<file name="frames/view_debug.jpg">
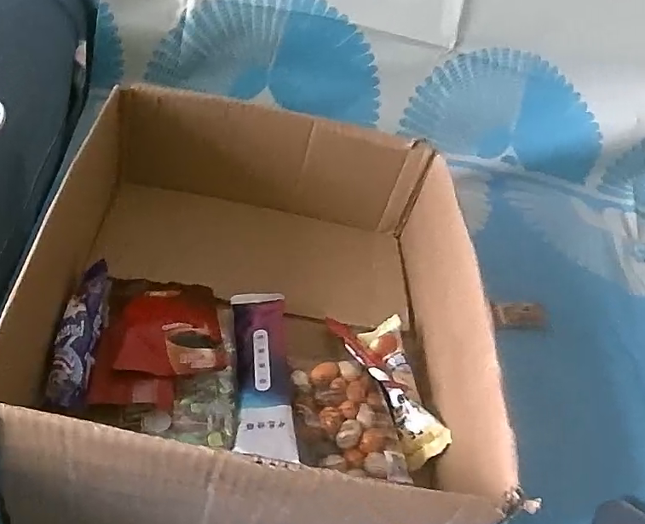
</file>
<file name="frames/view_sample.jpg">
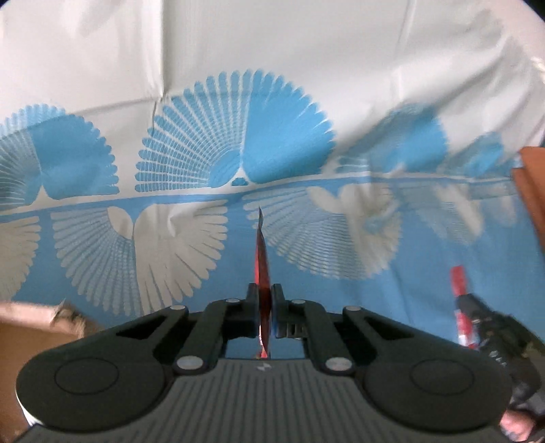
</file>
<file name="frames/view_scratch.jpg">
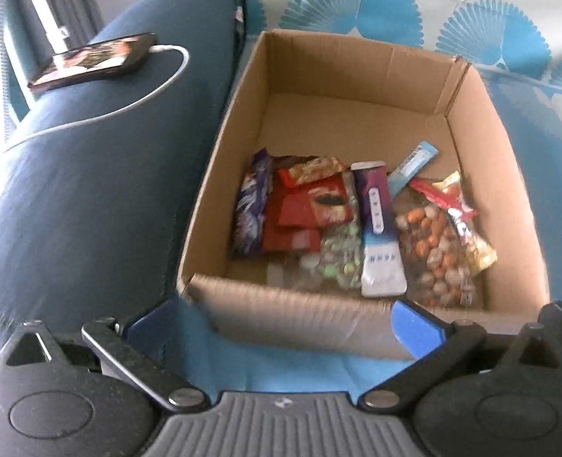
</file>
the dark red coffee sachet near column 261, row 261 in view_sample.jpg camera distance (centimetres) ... 14.9
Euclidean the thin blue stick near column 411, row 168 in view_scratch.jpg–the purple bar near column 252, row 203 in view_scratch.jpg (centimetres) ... 19.8
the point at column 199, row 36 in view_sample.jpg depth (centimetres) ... 22.2
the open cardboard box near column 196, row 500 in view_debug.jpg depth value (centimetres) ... 29.5
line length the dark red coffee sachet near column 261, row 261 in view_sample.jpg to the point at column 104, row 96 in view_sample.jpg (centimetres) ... 28.5
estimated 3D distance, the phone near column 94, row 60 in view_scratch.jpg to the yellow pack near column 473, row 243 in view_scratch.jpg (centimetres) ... 45.1
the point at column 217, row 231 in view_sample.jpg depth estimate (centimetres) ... 29.8
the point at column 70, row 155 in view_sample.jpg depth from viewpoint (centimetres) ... 27.1
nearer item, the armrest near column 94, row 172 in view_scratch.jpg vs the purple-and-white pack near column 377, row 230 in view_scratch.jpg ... armrest
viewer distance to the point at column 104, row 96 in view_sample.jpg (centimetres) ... 23.7
